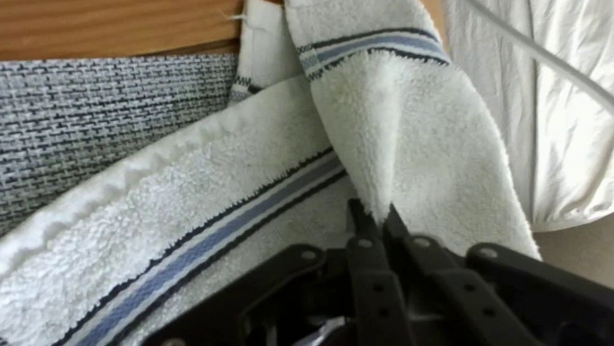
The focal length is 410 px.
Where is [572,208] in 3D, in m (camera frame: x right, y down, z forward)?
(0.335, 0.045, 0.522)

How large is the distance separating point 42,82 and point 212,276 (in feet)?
0.29

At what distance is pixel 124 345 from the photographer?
141 mm

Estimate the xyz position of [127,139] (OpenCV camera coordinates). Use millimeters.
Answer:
(-67, -13, 150)

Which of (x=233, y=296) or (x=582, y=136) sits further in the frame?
(x=582, y=136)

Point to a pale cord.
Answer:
(556, 65)

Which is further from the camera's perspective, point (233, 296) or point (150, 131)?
point (150, 131)

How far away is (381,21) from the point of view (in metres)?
0.18

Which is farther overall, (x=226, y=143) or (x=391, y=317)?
(x=226, y=143)

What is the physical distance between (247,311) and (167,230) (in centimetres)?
7.0

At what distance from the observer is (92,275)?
0.456 feet

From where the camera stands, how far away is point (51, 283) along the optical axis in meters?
0.13

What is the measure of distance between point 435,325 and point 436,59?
12.6 centimetres

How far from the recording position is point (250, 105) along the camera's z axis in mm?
172

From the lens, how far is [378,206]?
15.2 centimetres

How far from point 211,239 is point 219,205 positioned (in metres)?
0.01

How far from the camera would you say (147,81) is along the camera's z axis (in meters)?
0.15

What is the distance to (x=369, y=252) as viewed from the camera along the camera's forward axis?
0.12 metres

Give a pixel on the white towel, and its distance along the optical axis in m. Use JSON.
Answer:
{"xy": [284, 156], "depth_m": 0.176}
